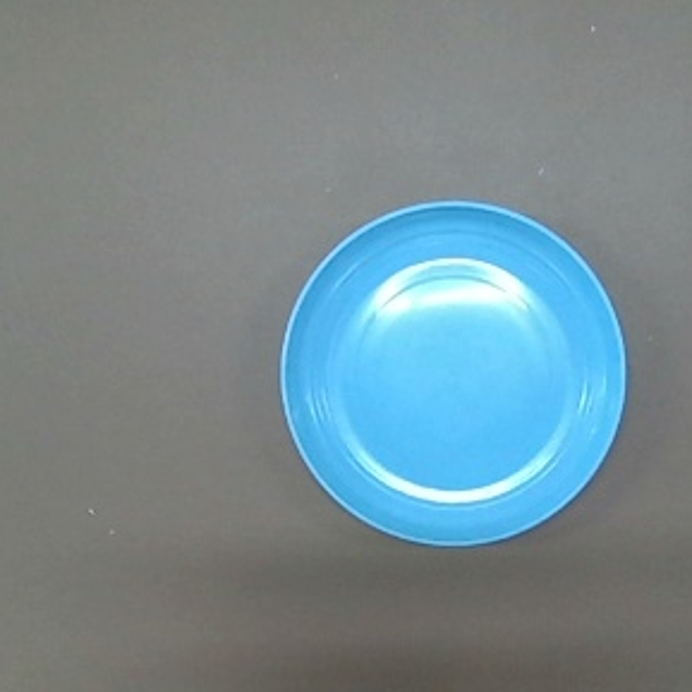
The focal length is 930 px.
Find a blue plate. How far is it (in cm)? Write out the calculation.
Location: (456, 341)
Edges: (452, 202), (452, 544)
Size in pixels = 544 - 202 = 342 px
Actual size ≈ 19.7 cm
Depth = focal length × actual size / size in pixels = 930 × 19.7 / 342 = 53.6 cm
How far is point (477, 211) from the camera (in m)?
0.524
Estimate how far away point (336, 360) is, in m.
0.549
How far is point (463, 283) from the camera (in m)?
0.544
